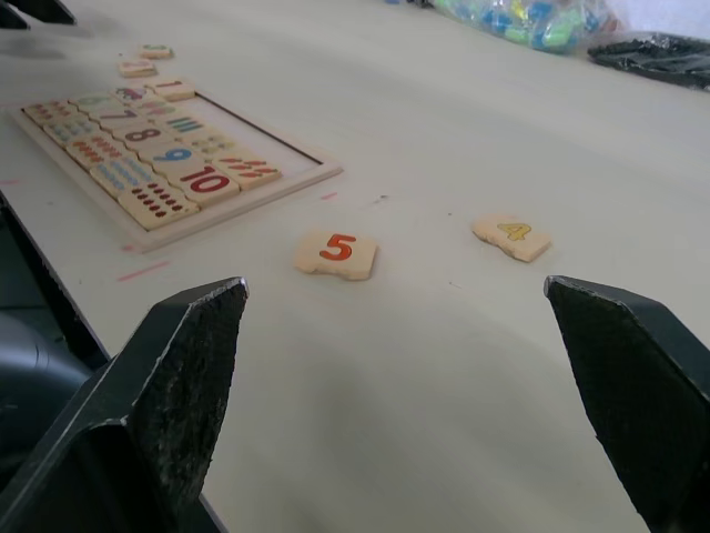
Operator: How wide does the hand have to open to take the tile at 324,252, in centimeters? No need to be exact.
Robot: My estimate is 4 centimeters.
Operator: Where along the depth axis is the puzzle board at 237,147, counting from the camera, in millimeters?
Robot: I'd say 277 millimeters.
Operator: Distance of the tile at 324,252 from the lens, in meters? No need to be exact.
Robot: 0.21 meters from the camera.
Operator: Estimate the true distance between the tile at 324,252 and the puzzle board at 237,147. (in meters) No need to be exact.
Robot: Roughly 0.12 meters.
